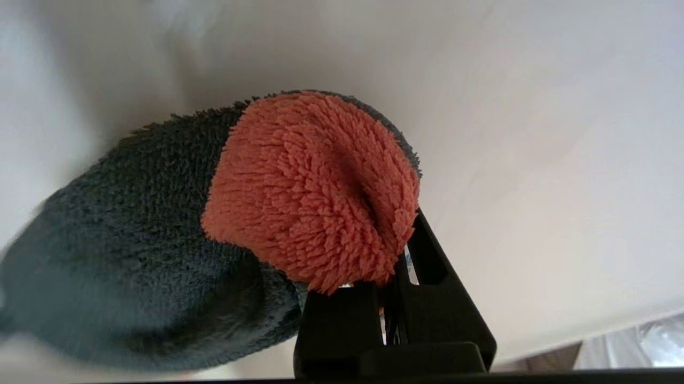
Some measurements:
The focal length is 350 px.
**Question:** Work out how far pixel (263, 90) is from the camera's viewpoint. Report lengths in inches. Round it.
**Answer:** Estimated at 6 inches.

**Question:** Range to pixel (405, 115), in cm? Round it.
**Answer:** Depth: 17 centimetres.

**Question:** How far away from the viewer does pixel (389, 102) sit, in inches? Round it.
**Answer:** It's roughly 6 inches from the lens.

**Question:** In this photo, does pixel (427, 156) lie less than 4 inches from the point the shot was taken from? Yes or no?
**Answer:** No.

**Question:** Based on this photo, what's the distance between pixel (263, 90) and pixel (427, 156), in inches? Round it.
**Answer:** Straight line: 4 inches.

